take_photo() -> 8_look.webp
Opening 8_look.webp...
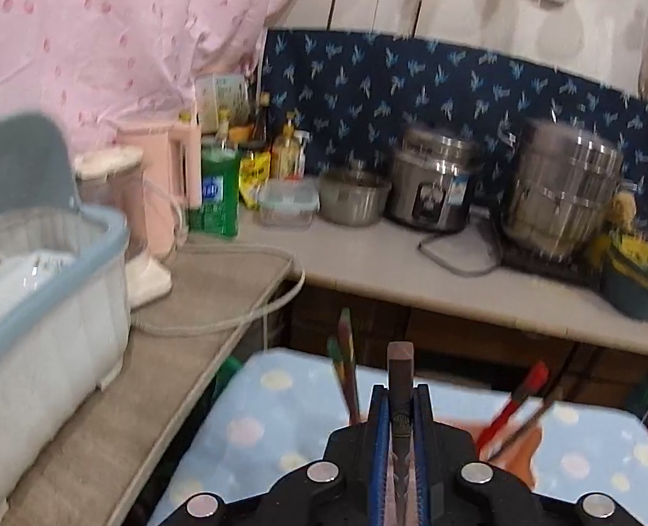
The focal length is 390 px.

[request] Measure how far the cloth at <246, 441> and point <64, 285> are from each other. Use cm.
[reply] 28.5cm
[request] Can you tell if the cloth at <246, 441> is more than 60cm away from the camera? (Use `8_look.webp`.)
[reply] no
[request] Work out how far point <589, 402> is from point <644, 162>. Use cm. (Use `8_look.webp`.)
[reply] 77.5cm
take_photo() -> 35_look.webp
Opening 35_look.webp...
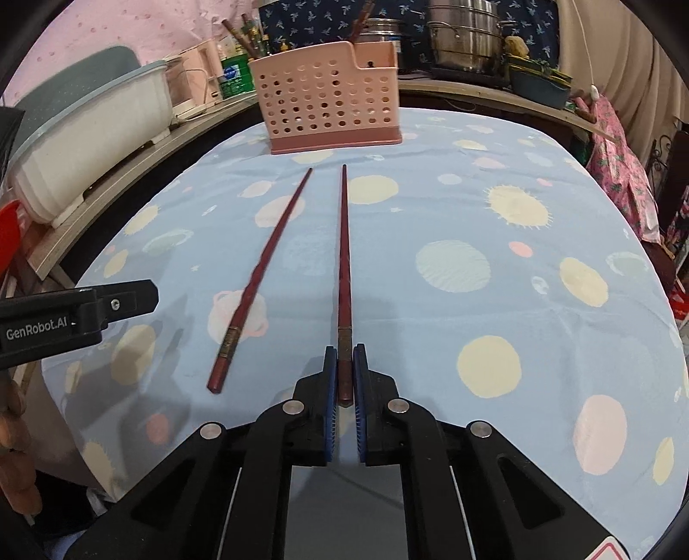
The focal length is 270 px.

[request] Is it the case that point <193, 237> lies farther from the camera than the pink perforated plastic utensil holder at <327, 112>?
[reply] no
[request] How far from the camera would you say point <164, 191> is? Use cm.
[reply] 33.2cm
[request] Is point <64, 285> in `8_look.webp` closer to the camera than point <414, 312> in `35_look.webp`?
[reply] no
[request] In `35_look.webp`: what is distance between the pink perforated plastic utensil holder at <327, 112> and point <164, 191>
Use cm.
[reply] 27.9cm
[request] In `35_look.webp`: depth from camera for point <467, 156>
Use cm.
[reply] 26.1cm
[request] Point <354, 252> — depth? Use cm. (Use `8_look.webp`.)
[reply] 86.4cm
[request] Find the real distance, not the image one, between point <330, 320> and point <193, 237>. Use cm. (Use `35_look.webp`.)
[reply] 17.3cm
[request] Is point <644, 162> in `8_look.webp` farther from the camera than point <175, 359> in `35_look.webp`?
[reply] yes
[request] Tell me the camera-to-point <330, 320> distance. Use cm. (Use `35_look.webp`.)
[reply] 14.5cm
